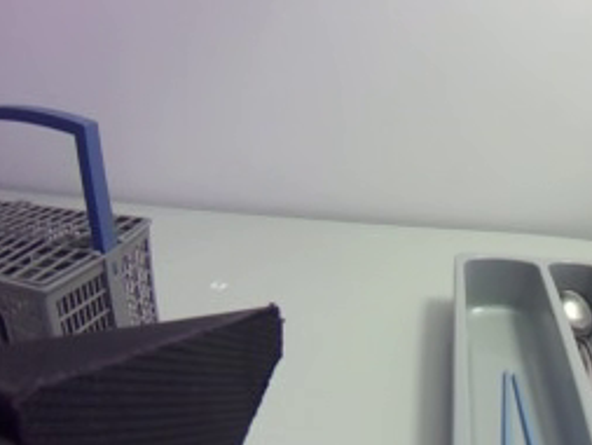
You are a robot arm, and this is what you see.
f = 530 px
distance from camera to the spot at pixel column 45, row 111 = 33.9 cm
the spot at pixel column 518, row 15 distance from viewpoint = 67.2 cm
distance camera to the spot at pixel column 417, row 228 = 77.5 cm
deeper of the spot at pixel column 375, row 366 and the spot at pixel column 534, row 162 = The spot at pixel column 534, row 162
dist the spot at pixel column 80, row 216 to the spot at pixel column 157, row 399 = 40.8 cm
sensor-to-spot at pixel column 80, row 216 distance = 44.0 cm
sensor-to-spot at pixel column 157, row 399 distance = 6.9 cm
